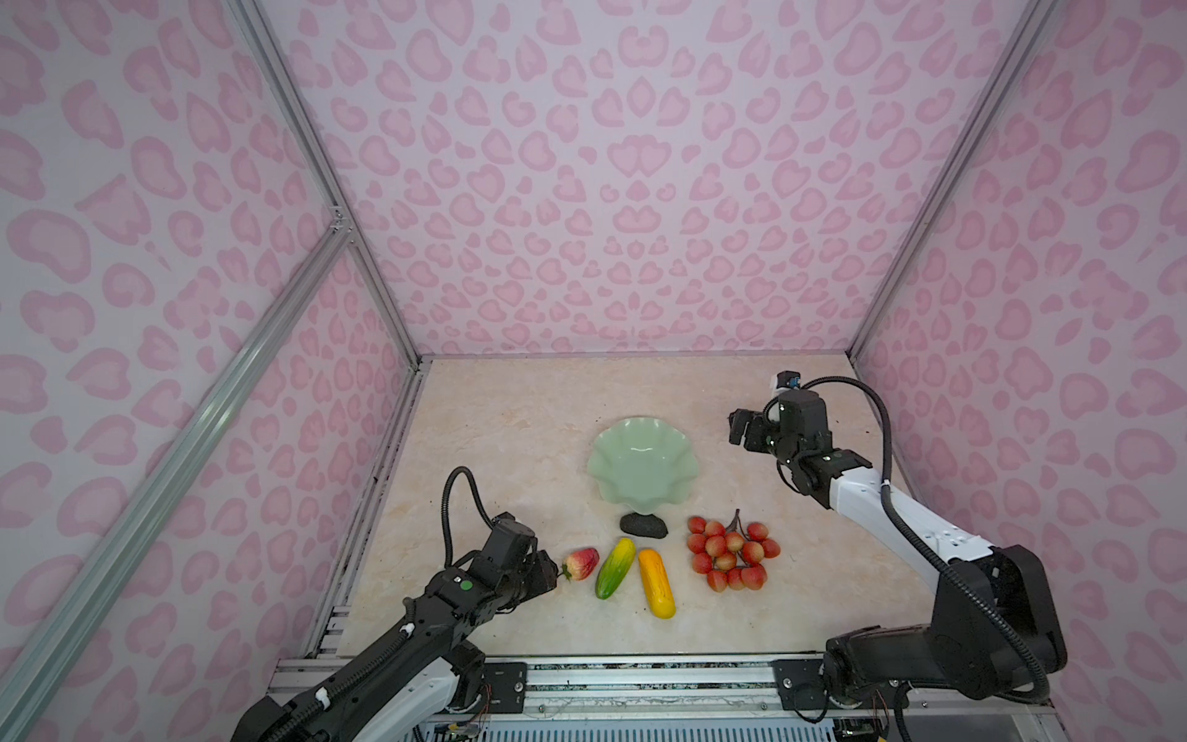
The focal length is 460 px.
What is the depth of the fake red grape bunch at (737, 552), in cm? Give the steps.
Edges: (692, 555), (782, 549)
Actual size ≈ 17.0 cm
Size in pixels = sqrt((782 - 692)^2 + (555 - 549)^2) = 90 px
Distance = focal length * actual size / size in pixels = 460 * 17.0 / 90 = 86.9 cm
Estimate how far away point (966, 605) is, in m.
0.42
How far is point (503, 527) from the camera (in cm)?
67.0
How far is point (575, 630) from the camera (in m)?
0.81
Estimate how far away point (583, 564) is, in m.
0.84
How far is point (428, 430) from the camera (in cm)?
108.7
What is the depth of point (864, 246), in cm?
103.6
